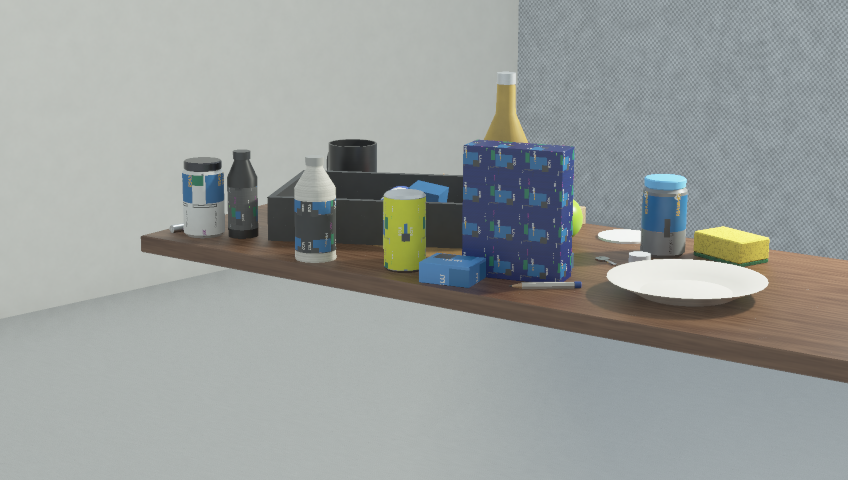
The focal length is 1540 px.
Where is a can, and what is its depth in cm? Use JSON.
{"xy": [404, 230], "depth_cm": 238.4}
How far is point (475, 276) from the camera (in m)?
2.334
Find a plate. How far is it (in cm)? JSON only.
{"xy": [687, 281], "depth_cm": 234.4}
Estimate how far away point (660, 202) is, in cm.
248.0
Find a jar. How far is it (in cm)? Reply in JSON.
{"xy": [664, 215], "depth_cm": 248.4}
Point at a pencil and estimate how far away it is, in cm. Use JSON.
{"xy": [547, 285], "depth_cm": 230.9}
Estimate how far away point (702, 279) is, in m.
2.350
